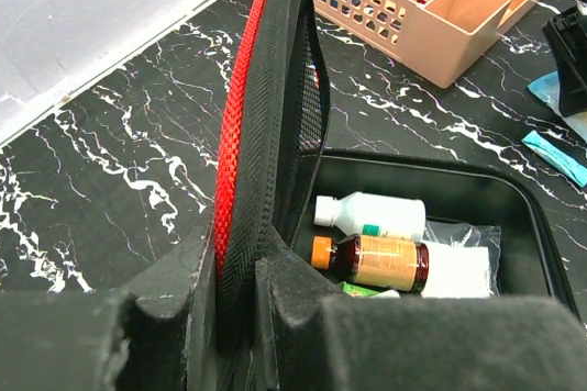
> Measure the width of the brown bottle at (370, 260) from the image. I need it in millimetres. Number only.
41
> length the white bottle at (370, 214) please
I need it in millimetres. Number only.
100
> What length does the brown bottle at (370, 260) have (millimetres)? Number only.
98
> Report the depth value at the white bottle at (370, 214). I need it in millimetres. Number only.
402
